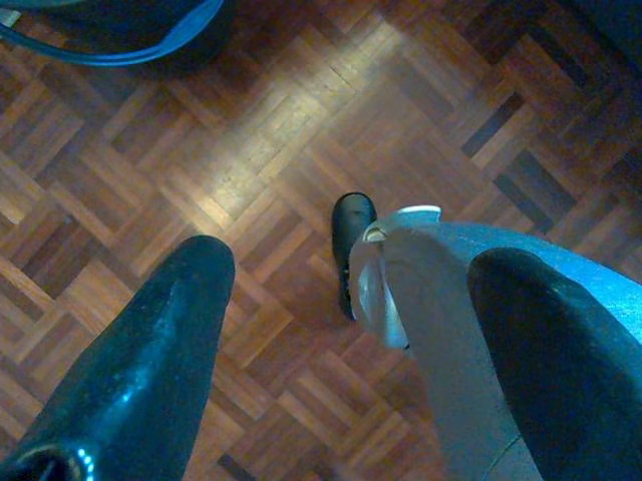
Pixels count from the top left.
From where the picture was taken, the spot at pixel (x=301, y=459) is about 66 cm away.
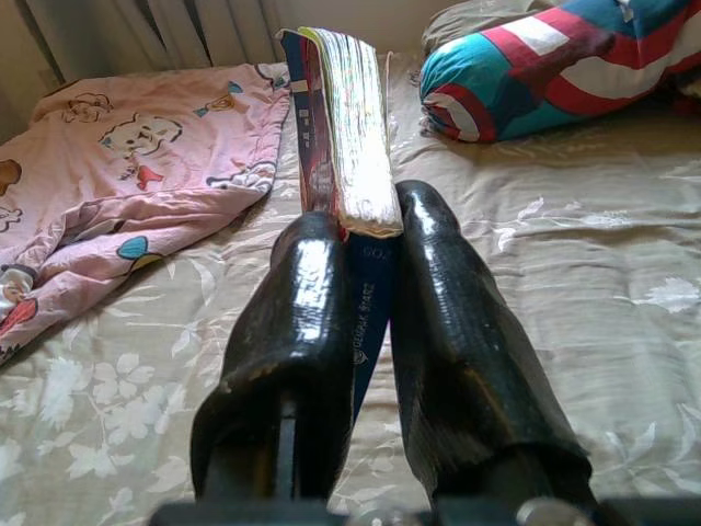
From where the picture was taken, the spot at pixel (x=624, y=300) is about 55 cm away.
